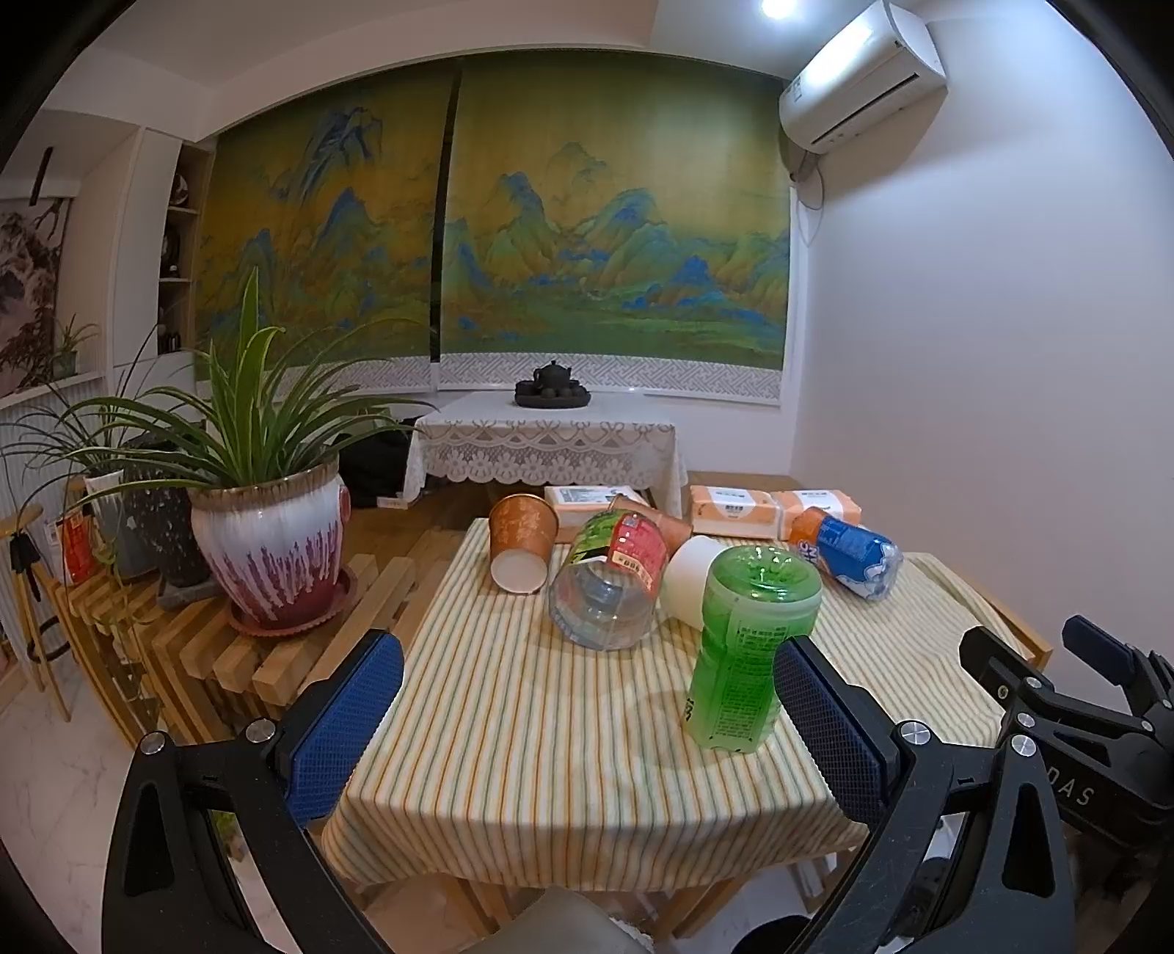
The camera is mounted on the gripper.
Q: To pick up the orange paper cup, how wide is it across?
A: approximately 2.4 inches
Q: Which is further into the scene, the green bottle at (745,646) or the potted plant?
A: the potted plant
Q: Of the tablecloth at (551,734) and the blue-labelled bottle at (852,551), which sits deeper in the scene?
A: the blue-labelled bottle
